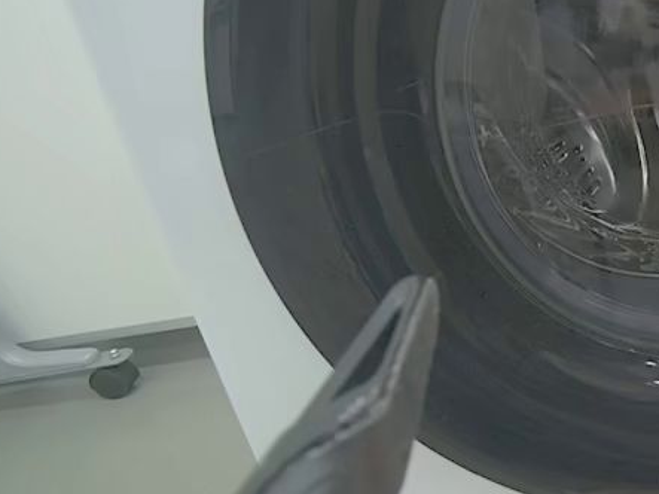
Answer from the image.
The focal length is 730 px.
Question: I want the one farther from the camera, the surface at (460,220) or the surface at (161,430).
Answer: the surface at (161,430)

Question: distance from the surface at (580,51) to the surface at (237,183)?
Answer: approx. 18.1 cm

Question: Please report the distance between the lens and the surface at (408,76).
Answer: approx. 34.0 cm

Question: For this image, determine the depth of the surface at (540,115).
Answer: approx. 37.4 cm

Question: I want to know how far the surface at (237,183) is from the camera.
Answer: approx. 36.9 cm

Question: Calculate the distance from the surface at (460,220) to the surface at (161,430).
Answer: approx. 85.3 cm

Question: For this image, determine the depth of the surface at (580,51).
Answer: approx. 35.9 cm

